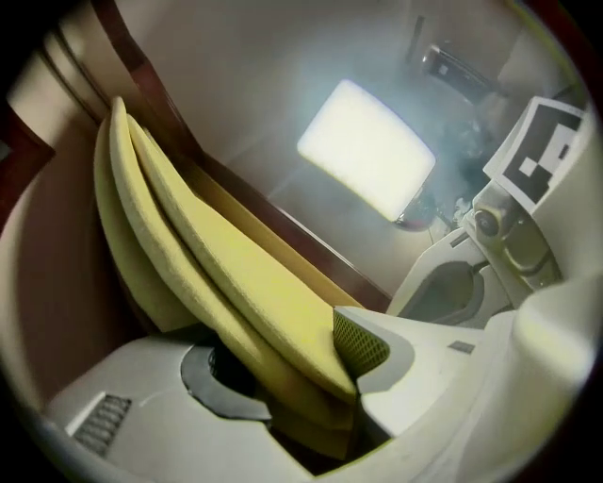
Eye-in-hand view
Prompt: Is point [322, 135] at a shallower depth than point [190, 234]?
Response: no

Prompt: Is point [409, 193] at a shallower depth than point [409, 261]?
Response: yes

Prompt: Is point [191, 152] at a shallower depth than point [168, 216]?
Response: no

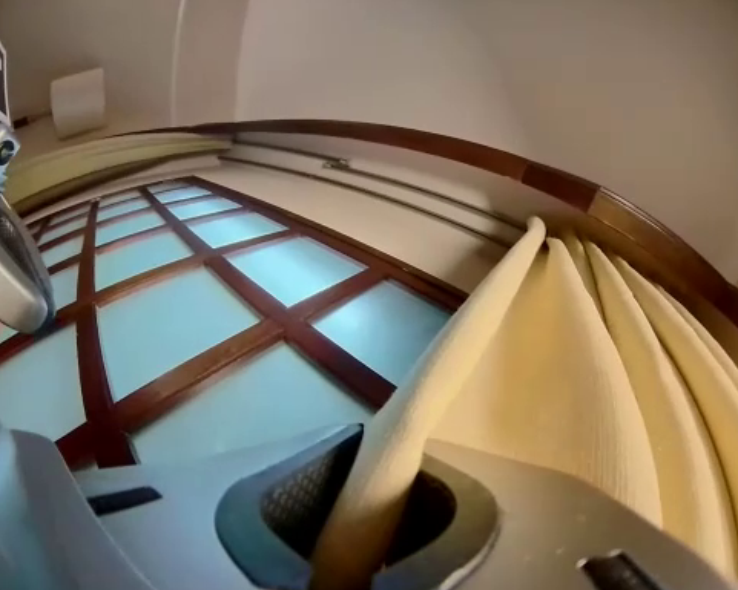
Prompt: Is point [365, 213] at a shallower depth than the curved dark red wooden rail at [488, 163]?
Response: no

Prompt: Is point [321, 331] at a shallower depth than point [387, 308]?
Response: yes

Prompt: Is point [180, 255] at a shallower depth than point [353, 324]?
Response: no

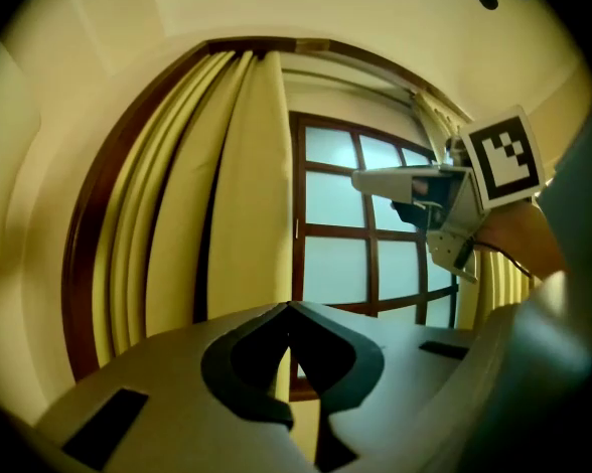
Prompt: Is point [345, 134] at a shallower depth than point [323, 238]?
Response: no

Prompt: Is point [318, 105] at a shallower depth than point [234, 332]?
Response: no

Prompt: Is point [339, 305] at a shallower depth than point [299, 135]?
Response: yes

